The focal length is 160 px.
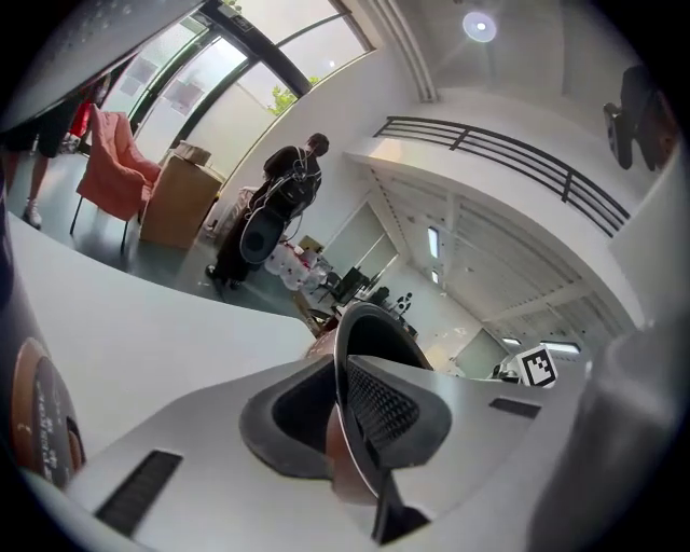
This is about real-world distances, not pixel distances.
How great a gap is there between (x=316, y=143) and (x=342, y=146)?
1.67m

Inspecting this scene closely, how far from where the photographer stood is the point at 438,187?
78.82 inches

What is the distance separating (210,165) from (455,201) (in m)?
3.50

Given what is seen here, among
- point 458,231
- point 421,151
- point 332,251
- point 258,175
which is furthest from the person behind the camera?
point 332,251

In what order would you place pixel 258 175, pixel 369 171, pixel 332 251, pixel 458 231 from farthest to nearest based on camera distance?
pixel 332 251 > pixel 369 171 > pixel 458 231 > pixel 258 175

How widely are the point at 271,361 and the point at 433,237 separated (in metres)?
3.24

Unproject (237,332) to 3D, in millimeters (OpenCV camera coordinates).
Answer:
(-219, 122, 307)

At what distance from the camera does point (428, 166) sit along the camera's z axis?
1570 mm

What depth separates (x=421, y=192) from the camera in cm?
244.1

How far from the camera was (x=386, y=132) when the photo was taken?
235.6 centimetres

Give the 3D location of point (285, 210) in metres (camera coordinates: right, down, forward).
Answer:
(-0.446, -0.537, 1.244)

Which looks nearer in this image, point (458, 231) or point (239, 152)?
point (239, 152)

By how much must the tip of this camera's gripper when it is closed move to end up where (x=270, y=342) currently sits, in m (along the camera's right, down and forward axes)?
(-0.176, 0.107, 0.250)

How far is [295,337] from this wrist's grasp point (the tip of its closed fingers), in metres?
0.39

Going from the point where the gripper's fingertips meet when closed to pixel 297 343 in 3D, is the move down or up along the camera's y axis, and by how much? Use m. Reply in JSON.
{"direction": "down", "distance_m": 0.135}

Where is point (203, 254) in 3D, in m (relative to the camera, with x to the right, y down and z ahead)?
(-1.525, -0.238, 1.503)

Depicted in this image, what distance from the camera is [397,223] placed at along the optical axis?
4.60 meters

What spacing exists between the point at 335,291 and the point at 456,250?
10.076 feet

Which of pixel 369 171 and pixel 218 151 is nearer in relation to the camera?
pixel 218 151

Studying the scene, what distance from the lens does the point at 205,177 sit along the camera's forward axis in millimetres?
1035

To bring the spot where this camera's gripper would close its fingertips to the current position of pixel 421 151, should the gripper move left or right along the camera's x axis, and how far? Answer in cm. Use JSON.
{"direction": "right", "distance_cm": 104.4}

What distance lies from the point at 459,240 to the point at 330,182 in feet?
8.81

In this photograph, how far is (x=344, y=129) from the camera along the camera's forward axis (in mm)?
2238

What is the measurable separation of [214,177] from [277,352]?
1624 mm

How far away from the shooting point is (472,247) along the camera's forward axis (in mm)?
2399

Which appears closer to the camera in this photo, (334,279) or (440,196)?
(440,196)

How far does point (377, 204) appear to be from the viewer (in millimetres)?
3772
